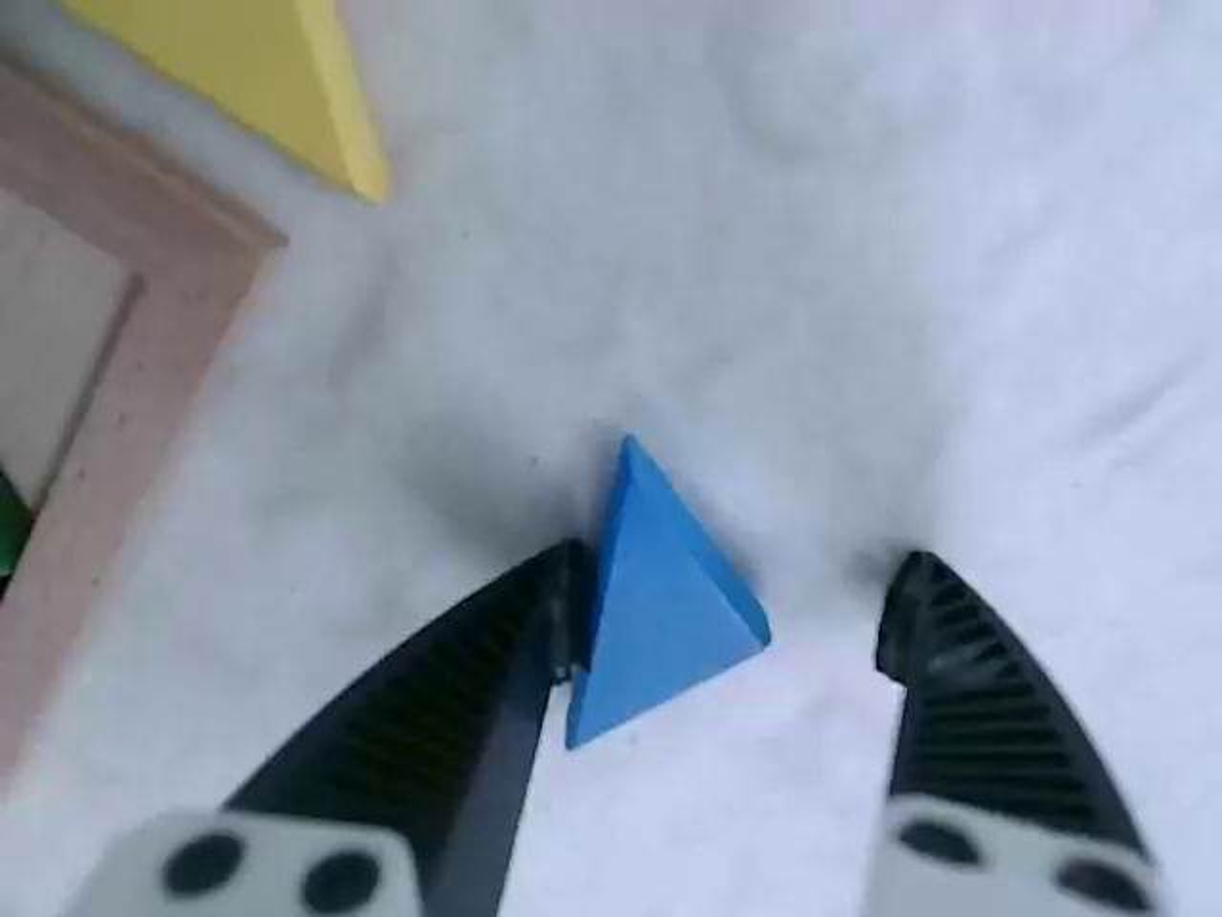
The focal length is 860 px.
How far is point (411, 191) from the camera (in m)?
0.098
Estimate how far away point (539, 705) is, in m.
0.110
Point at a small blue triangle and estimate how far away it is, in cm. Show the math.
Position in the image: (659, 595)
Endpoints: (596, 591), (769, 621)
Size in the image = √((769 - 596)² + (621 - 591)²) = 176 px
Actual size ≈ 2.4 cm
Depth = focal length · actual size / size in the image = 860 · 2.4 / 176 = 11.7 cm
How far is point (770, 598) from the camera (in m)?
0.120
